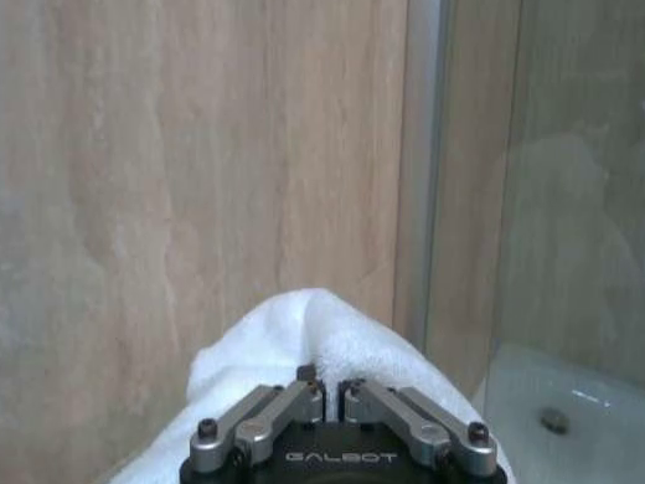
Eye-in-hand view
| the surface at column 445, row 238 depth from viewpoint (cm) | 52.1 |
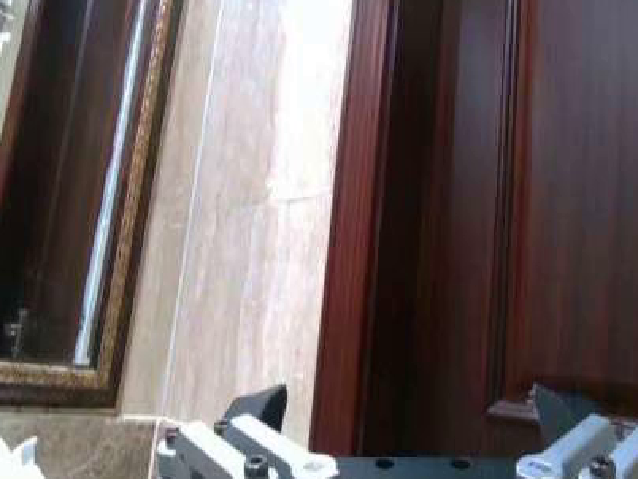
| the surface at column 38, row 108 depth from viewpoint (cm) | 172.5 |
